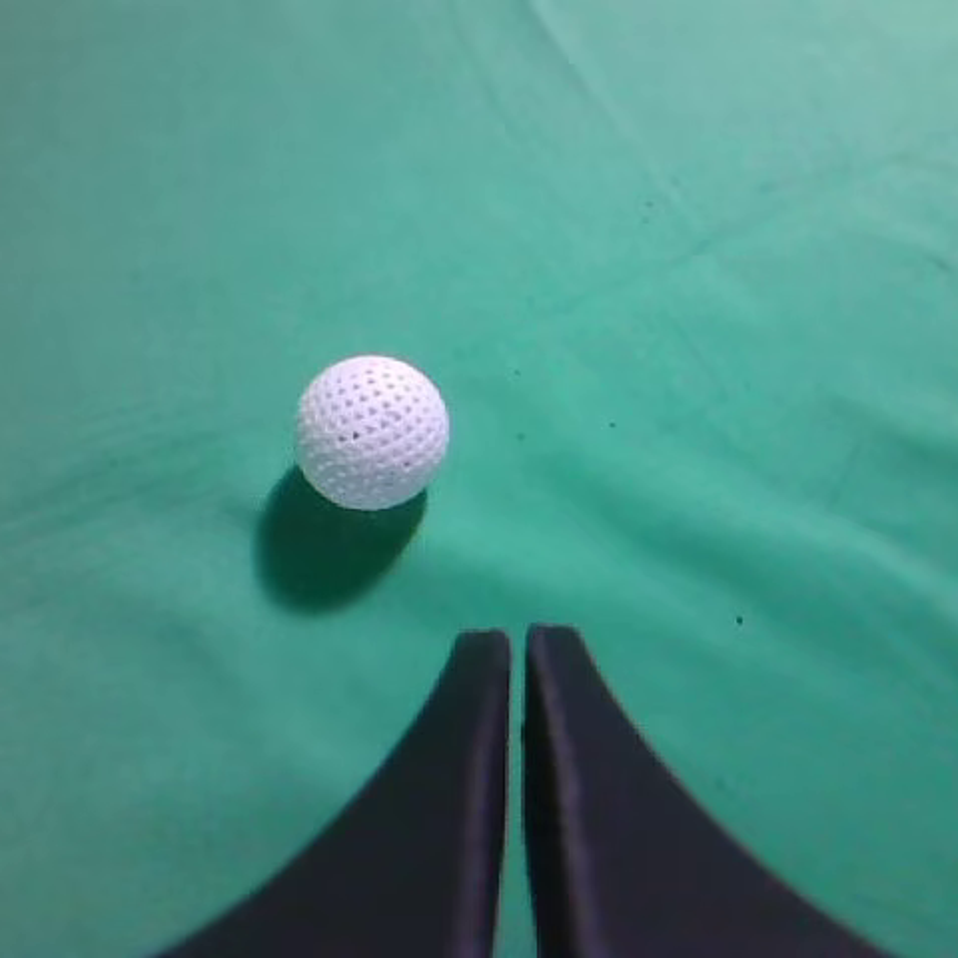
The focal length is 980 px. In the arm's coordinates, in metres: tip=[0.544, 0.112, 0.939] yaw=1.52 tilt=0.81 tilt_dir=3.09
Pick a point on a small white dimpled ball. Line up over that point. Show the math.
Small white dimpled ball: at (374, 428)
Where the gripper would land: (514, 810)
Offset right in the image ≈ -0.034 m
Offset up in the image ≈ 0.081 m
Image right, in the arm's axes = (cos(yaw), sin(yaw)) = (cos(1.52), sin(1.52)) = (0.051, 0.999)
Image up, in the arm's axes = (-sin(yaw), cos(yaw)) = (-0.999, 0.051)
Move = offset right * image right + offset up * image up = -0.034 * (0.051, 0.999) + 0.081 * (-0.999, 0.051) = (-0.083, -0.030) m
Target = tip + move = (0.544, 0.112) + (-0.083, -0.030) = (0.461, 0.082) m
Distance to move = sqrt((-0.083)^2 + (-0.030)^2) = 0.088 m
Lined up before moving (within 0.02 m)? 0.088 >= 0.02, so no
